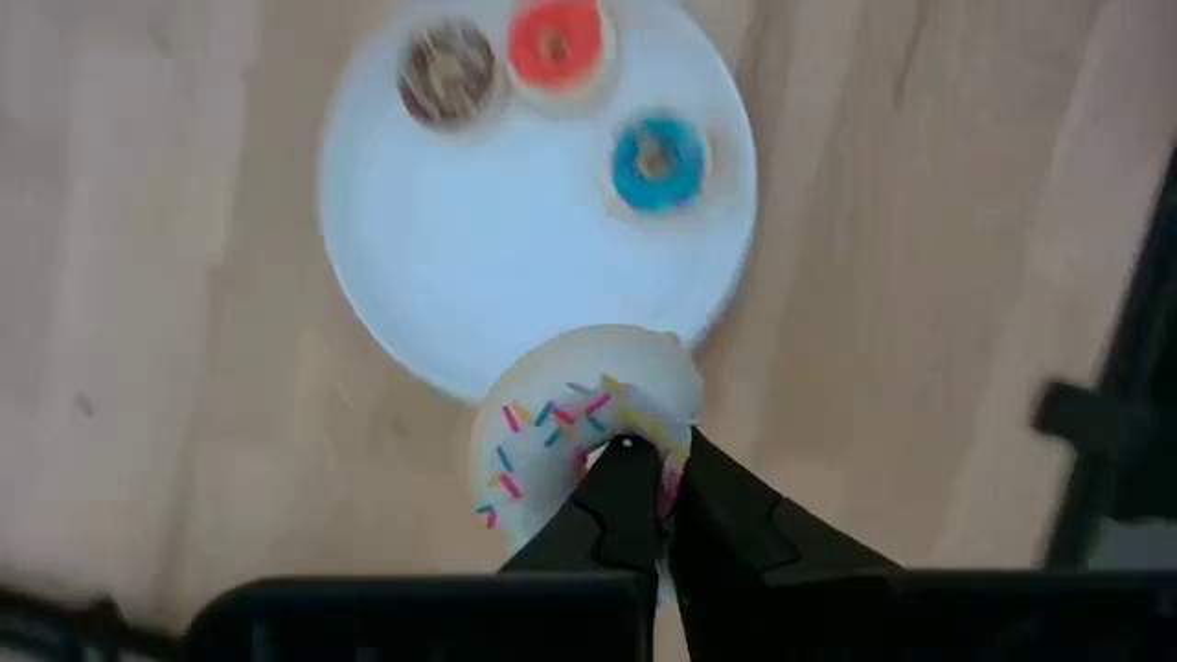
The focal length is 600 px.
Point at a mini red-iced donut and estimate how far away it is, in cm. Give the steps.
Pixel: (558, 35)
Edges: (508, 45), (604, 45)
Size in the image = 604 - 508 = 96 px
True size ~ 4.2 cm
Depth = focal length * true size / size in the image = 600 * 4.2 / 96 = 26.2 cm
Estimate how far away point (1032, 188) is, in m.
0.264
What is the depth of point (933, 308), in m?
0.276
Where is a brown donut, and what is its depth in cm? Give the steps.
Pixel: (451, 65)
Edges: (402, 98), (492, 53)
Size in the image = sqrt((492 - 402)**2 + (98 - 53)**2) = 101 px
True size ~ 4.6 cm
Depth = focal length * true size / size in the image = 600 * 4.6 / 101 = 27.3 cm
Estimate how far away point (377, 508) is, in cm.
32.3
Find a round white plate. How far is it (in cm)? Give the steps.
Pixel: (488, 258)
Edges: (320, 200), (754, 200)
Size in the image = 754 - 320 = 434 px
True size ~ 19.9 cm
Depth = focal length * true size / size in the image = 600 * 19.9 / 434 = 27.5 cm
